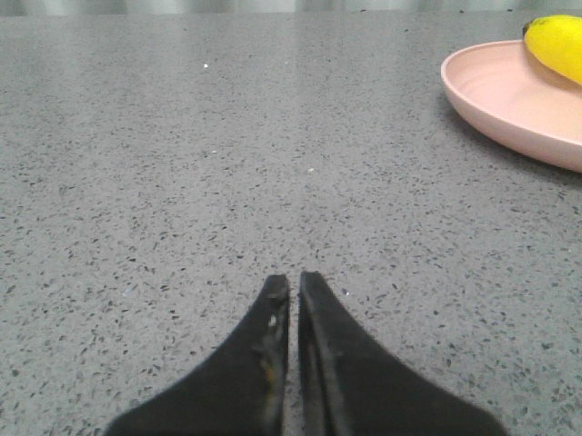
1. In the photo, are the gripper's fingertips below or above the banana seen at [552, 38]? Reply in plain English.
The gripper's fingertips appear below the banana seen at [552, 38] in the photo.
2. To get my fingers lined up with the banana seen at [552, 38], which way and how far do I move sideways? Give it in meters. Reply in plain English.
To line the gripper up with the banana seen at [552, 38], it needs to move 0.195 m to the right.
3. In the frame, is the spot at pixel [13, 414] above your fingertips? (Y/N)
N.
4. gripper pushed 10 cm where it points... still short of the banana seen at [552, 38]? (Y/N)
Y
